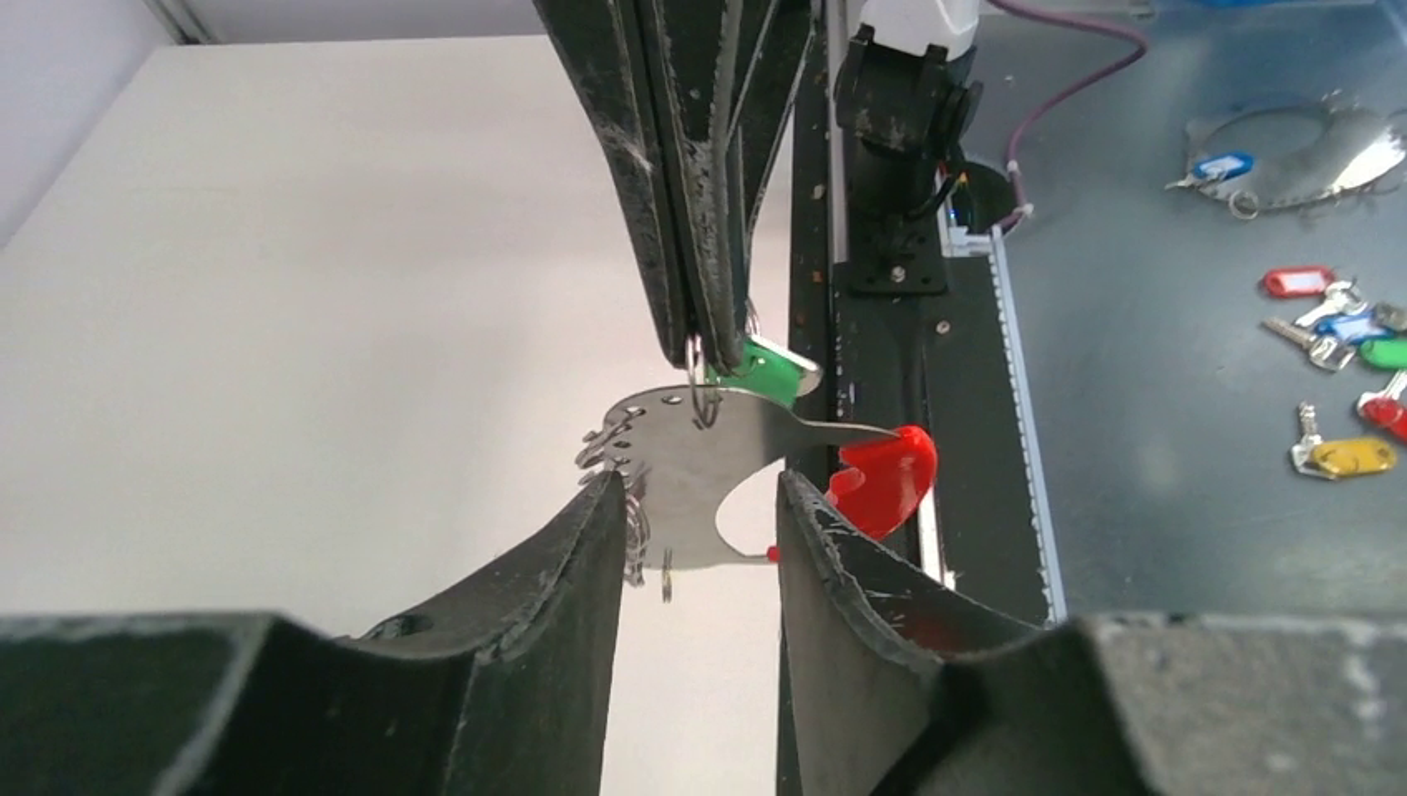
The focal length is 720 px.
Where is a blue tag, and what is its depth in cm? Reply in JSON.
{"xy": [1228, 165], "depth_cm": 56.0}
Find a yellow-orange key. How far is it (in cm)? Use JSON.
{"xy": [1346, 456], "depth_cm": 43.3}
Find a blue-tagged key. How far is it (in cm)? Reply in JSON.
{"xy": [1356, 327], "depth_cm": 48.3}
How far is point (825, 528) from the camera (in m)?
0.109
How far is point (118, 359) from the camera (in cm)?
56.2
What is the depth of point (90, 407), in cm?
54.0
